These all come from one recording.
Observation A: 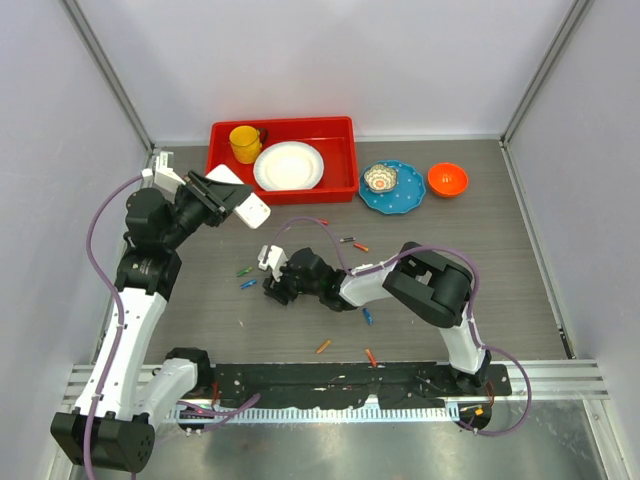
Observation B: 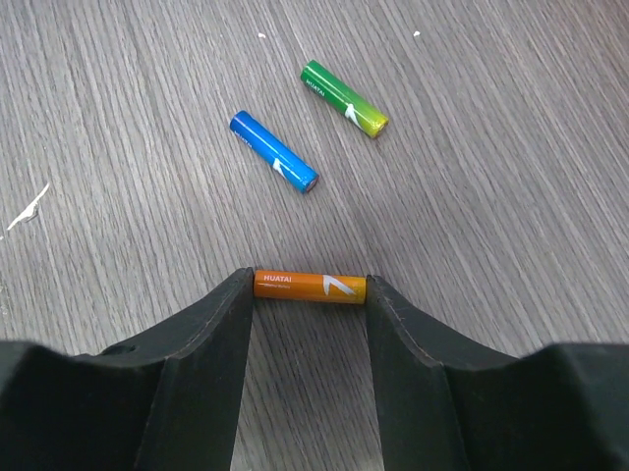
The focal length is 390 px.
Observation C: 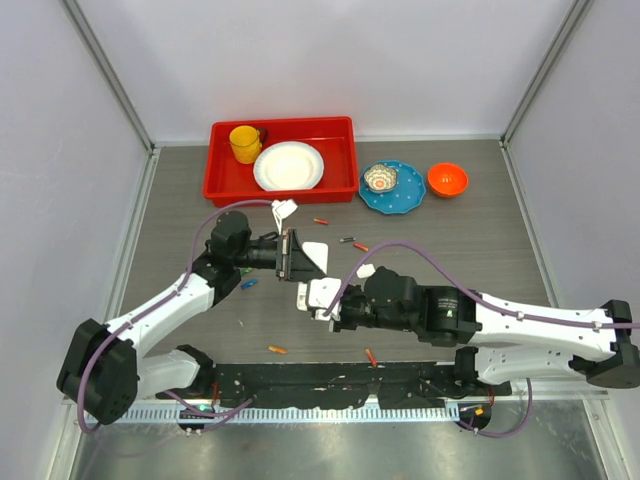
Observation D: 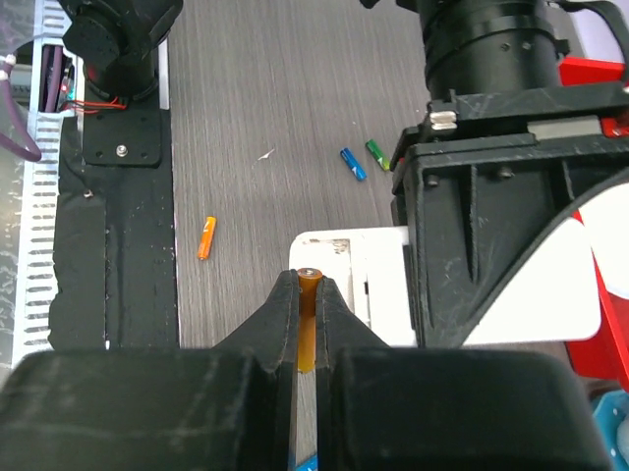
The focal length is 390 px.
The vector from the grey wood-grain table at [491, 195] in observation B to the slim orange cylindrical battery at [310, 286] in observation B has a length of 8.7 centimetres.
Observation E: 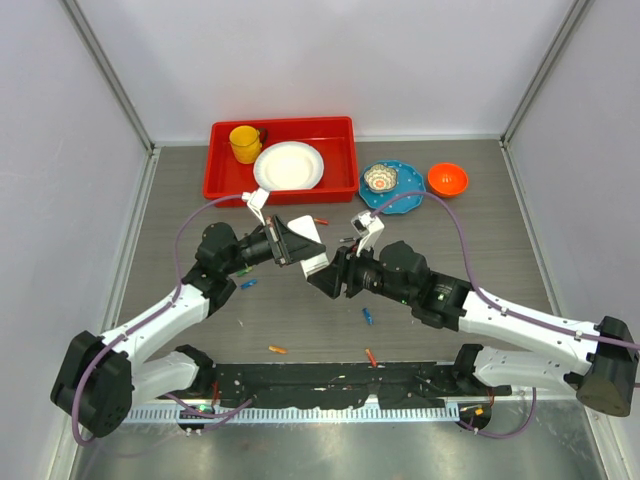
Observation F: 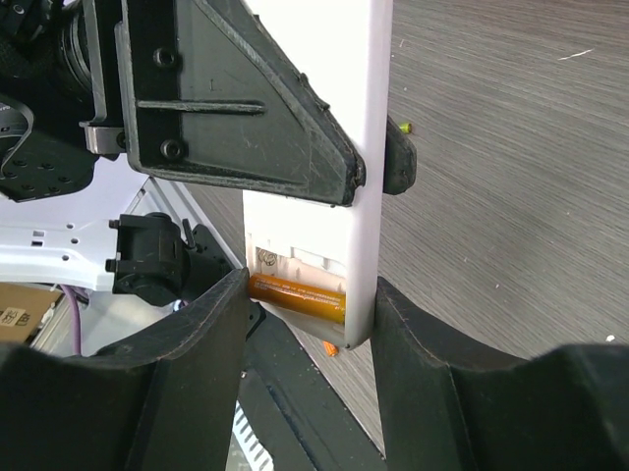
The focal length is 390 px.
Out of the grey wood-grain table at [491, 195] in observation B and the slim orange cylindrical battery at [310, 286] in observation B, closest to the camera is the slim orange cylindrical battery.
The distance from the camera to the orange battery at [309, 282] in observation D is 13.0 centimetres.
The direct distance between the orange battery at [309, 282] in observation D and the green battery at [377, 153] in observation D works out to 36.5 centimetres.
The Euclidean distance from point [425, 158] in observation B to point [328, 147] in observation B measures 4.2 centimetres.
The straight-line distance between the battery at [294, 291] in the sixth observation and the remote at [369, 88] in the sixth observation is 6.5 centimetres.
